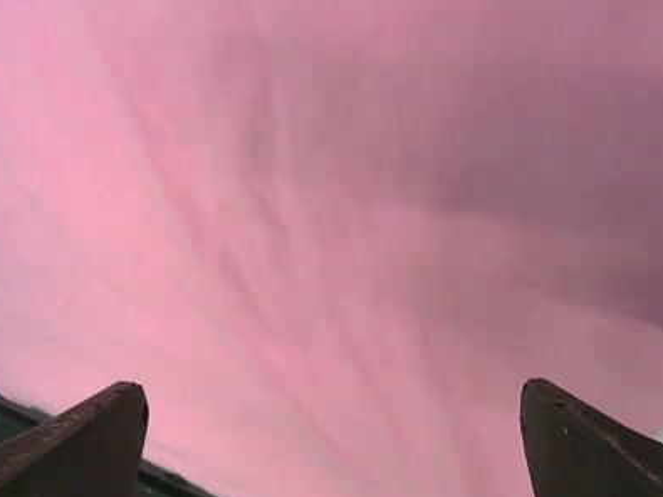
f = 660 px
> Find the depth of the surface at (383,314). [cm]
20.6 cm
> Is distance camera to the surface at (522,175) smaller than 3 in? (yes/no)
no
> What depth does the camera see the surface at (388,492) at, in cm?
25.0 cm
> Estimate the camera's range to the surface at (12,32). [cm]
23.1 cm
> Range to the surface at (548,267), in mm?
169 mm
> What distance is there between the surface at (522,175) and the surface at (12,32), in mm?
177 mm
